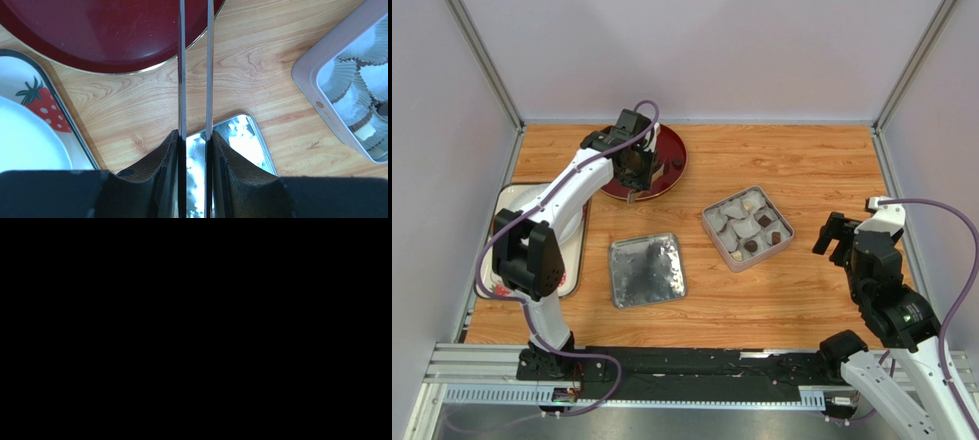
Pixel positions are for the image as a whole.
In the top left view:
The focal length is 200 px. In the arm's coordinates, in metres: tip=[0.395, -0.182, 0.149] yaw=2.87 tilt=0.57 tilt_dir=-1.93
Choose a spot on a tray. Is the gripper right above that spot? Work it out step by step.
Tray: at (39, 102)
Where the gripper would land: (191, 93)
Offset right in the image ≈ -0.213 m
Offset up in the image ≈ -0.008 m
Image right, in the arm's axes = (cos(yaw), sin(yaw)) = (cos(2.87), sin(2.87)) = (-0.963, 0.268)
Image up, in the arm's axes = (-sin(yaw), cos(yaw)) = (-0.268, -0.963)
Move = offset right × image right + offset up × image up = -0.213 × (-0.963, 0.268) + (-0.008) × (-0.268, -0.963) = (0.207, -0.049) m
Goal = tip + move = (0.395, -0.182) + (0.207, -0.049) = (0.602, -0.231) m
Distance to move = √(0.207² + (-0.049)²) = 0.213 m
Lined up (within 0.02 m)? 0.213 ≥ 0.02, so no
